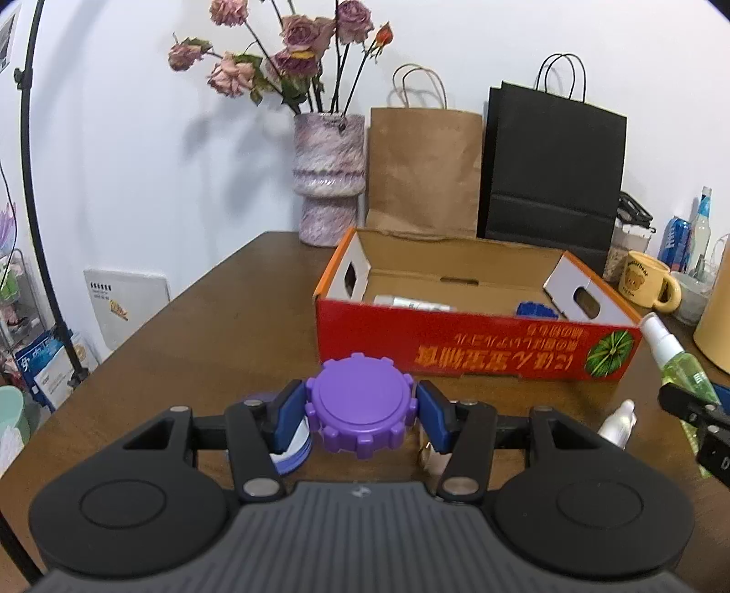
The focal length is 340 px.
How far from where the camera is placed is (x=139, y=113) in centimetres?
63.1

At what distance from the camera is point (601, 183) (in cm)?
46.0

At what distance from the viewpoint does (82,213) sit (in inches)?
31.00

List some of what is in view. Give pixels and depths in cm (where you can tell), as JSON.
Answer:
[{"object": "brown paper bag", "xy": [424, 169], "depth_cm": 55.9}, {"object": "purple-rimmed round cap", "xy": [292, 449]}, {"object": "purple toothed lid", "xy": [361, 405], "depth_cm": 13.1}, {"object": "small white bottle", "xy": [618, 422], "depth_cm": 20.2}, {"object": "green spray bottle", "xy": [675, 361]}, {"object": "red cardboard box", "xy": [475, 342], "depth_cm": 27.7}]

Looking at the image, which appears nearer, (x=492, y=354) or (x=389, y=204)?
(x=492, y=354)

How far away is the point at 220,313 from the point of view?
0.386 metres

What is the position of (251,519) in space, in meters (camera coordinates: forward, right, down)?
(0.049, -0.019, 0.037)

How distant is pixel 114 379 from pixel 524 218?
61.9 centimetres

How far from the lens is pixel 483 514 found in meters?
0.053

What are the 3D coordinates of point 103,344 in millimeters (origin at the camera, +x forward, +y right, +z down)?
(1032, -999, 154)

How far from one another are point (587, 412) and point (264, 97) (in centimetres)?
75.4

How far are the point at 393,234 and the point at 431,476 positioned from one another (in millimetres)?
342

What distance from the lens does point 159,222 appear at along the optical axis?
0.765 metres

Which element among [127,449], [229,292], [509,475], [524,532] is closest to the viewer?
[524,532]

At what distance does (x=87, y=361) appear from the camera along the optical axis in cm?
102.7

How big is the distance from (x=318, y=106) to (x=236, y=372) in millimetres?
449

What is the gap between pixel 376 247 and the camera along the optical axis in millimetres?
483
